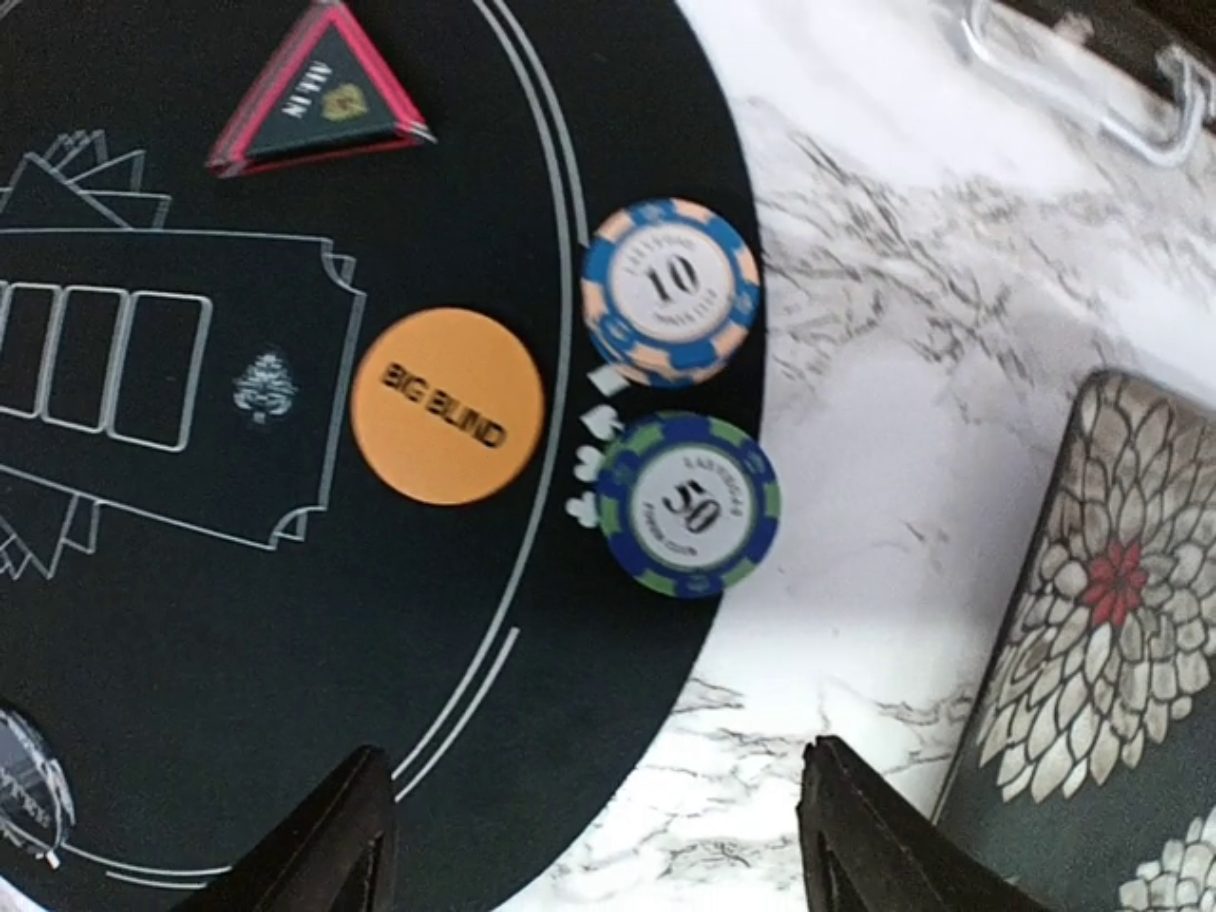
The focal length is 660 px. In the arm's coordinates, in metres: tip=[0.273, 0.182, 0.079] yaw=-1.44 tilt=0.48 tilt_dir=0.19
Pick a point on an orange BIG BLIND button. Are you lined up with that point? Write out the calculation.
Orange BIG BLIND button: pixel (449, 390)
Going straight down, the gripper lands at: (604, 663)
Gap right in the picture ≈ -0.038 m
Gap up in the picture ≈ 0.069 m
Picture right, in the arm's axes = (cos(yaw), sin(yaw)) = (cos(-1.44), sin(-1.44)) = (0.130, -0.991)
Picture up, in the arm's axes = (-sin(yaw), cos(yaw)) = (0.991, 0.130)
Move = gap right * picture right + gap up * picture up = -0.038 * (0.130, -0.991) + 0.069 * (0.991, 0.130) = (0.063, 0.047) m
New position = tip + move = (0.273, 0.182) + (0.063, 0.047) = (0.336, 0.229) m
Length of the move = sqrt(0.063^2 + 0.047^2) = 0.079 m
Lined up (within 0.02 m)? 0.079 >= 0.02, so no
